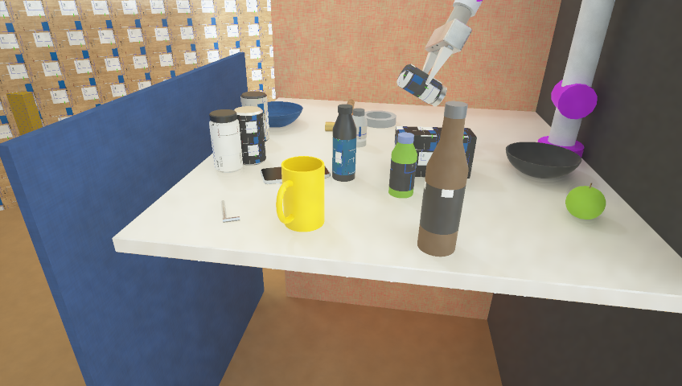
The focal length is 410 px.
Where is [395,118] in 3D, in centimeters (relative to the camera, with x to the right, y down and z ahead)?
(16.1, -22.1, 123.0)

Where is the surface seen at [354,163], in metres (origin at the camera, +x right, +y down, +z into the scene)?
(0.028, -0.062, 0.873)

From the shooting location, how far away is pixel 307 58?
144.1 centimetres

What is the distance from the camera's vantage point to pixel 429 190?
1.982ft

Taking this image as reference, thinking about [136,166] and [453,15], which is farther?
[453,15]

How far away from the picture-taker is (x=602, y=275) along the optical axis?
0.61 metres

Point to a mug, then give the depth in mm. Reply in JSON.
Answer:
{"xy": [301, 194], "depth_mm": 665}

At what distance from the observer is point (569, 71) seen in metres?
0.94

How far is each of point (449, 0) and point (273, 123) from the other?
682 mm

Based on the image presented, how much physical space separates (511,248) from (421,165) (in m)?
0.29

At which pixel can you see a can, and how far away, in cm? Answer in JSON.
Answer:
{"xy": [252, 134], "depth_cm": 91.3}

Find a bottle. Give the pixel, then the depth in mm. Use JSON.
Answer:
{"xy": [344, 145], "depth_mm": 841}

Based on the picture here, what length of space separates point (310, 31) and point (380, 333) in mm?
1216

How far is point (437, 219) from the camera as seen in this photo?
0.61 m

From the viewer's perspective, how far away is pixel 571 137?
0.99 meters

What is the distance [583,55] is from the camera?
0.91m

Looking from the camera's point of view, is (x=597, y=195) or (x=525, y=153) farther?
(x=525, y=153)

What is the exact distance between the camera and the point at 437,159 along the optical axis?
0.59 m

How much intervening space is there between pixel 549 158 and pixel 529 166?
0.14 metres

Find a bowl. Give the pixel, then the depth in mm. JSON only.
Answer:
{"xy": [281, 111], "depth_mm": 1280}

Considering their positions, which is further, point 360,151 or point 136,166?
point 360,151
